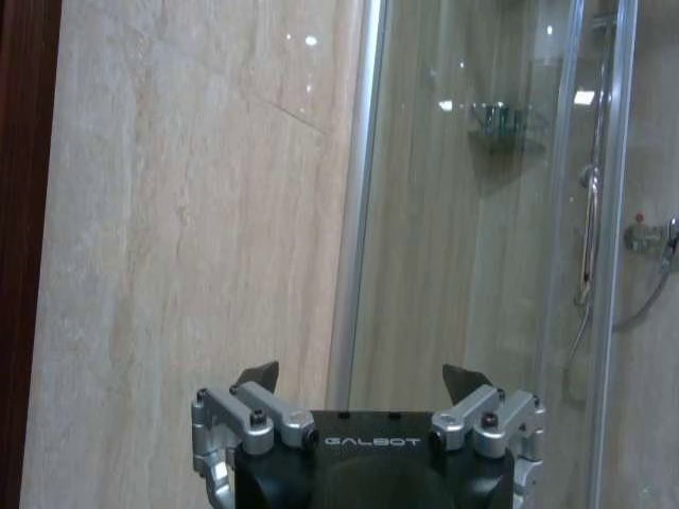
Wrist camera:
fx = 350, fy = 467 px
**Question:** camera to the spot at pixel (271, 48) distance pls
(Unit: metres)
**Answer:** 0.581 m

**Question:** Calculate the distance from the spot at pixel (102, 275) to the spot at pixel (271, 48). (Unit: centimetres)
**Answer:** 36.8 cm

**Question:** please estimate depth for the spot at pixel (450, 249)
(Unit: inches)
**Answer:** 25.3 in

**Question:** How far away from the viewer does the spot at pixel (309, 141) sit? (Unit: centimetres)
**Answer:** 66.3 cm

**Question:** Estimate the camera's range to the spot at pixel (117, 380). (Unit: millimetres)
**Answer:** 439 mm

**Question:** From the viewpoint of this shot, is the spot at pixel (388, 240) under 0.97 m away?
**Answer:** yes

